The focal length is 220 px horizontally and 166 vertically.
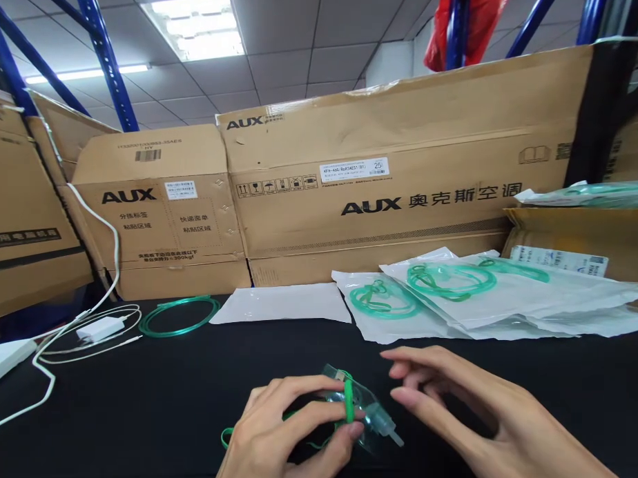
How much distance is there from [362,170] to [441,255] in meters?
0.314

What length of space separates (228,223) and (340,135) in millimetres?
355

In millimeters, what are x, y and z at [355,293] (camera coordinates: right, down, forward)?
(73, 153, 470)

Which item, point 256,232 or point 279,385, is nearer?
point 279,385

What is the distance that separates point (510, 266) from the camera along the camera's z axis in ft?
1.631

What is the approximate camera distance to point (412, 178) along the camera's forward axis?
1.636 feet

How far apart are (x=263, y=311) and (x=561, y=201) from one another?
59.1 centimetres

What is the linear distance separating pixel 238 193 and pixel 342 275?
0.352 meters

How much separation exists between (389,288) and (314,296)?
0.533 feet

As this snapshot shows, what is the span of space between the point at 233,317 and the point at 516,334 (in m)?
0.427

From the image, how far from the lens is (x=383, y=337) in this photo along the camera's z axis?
0.331 metres

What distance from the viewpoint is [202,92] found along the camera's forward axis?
2.061m

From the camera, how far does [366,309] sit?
0.414 metres

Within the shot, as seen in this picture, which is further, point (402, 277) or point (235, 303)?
point (402, 277)

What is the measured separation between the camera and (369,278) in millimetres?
540

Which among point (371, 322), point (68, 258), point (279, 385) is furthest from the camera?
point (68, 258)

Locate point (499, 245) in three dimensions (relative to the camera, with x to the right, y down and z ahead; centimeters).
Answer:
(42.1, 2.0, 58.5)

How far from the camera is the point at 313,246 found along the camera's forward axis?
0.504 metres

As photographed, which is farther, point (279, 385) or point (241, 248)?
point (241, 248)

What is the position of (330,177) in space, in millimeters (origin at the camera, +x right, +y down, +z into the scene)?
(21, -175, 479)

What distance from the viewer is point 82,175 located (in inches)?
16.79

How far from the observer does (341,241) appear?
1.652 feet

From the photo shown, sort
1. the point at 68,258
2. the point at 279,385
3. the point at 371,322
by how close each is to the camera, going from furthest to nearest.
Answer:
1. the point at 68,258
2. the point at 371,322
3. the point at 279,385
